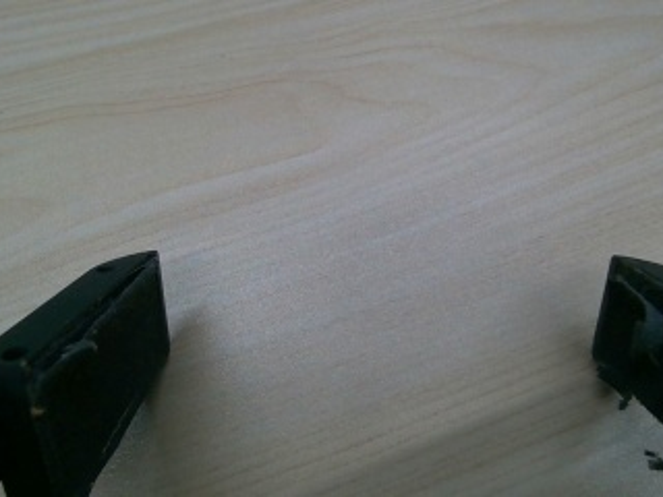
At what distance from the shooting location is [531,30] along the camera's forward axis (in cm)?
14.2

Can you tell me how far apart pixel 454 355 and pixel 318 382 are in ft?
0.107

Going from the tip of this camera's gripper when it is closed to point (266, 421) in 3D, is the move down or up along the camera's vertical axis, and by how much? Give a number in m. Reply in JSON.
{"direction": "down", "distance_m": 0.031}

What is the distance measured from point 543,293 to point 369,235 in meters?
0.046

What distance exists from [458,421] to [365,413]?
0.069 feet

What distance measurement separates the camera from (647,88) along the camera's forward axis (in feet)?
0.431

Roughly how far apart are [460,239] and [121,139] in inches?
3.99

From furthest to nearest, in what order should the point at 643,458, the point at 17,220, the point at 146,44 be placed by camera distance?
the point at 146,44
the point at 17,220
the point at 643,458

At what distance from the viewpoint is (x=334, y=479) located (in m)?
0.096

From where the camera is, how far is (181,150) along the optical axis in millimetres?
130

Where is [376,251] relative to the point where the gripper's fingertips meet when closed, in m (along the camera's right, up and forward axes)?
(0.000, 0.007, 0.003)

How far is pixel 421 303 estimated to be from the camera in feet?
0.363

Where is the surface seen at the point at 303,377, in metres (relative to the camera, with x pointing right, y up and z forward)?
(-0.006, -0.030, 0.105)

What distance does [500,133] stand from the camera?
4.96 inches

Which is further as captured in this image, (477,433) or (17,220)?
(17,220)

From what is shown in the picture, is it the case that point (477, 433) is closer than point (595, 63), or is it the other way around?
point (477, 433)

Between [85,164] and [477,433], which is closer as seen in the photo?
[477,433]

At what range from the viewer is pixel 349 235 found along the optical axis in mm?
118

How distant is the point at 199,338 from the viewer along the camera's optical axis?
0.358 ft

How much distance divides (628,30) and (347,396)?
145 millimetres

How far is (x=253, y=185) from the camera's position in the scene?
0.124 meters

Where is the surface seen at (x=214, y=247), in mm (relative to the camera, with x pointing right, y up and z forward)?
(-30, 0, 118)

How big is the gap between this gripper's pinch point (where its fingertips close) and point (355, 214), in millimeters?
19

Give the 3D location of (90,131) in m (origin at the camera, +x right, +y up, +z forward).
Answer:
(-0.072, 0.035, 0.135)

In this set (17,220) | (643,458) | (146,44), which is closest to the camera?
(643,458)

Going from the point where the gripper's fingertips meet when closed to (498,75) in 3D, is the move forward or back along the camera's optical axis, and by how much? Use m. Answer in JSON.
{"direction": "forward", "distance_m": 0.021}

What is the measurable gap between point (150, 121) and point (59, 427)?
0.098 metres
